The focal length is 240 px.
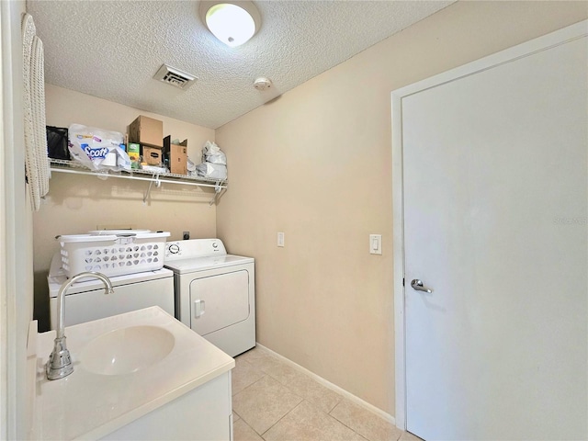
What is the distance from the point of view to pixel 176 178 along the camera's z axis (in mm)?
2549

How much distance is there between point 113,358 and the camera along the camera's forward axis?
1186 millimetres

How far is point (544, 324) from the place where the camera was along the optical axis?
1.06 meters

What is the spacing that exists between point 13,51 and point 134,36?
1.42 metres

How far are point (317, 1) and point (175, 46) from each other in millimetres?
924

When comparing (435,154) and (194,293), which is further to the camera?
(194,293)

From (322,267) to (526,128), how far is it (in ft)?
4.55

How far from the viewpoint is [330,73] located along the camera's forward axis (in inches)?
71.1

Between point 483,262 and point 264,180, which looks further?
point 264,180

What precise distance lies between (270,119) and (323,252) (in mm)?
1324

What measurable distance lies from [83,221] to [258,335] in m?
1.89

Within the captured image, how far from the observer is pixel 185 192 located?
8.90 feet

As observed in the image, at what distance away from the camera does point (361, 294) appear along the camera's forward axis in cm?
166

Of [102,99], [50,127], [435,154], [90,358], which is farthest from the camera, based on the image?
[102,99]

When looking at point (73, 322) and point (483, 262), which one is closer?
point (483, 262)

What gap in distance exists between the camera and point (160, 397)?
766 mm

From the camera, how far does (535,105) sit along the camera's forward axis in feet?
3.48

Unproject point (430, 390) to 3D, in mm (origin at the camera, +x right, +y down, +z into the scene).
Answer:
(765, 951, 1358)

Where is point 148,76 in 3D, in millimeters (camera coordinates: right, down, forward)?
(-1122, -1108, 1866)

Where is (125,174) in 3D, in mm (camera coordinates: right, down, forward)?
(-1509, -415, 2168)

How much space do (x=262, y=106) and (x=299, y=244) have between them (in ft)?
4.56

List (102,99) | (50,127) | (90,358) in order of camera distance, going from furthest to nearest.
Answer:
(102,99), (50,127), (90,358)

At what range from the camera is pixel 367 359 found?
5.33ft
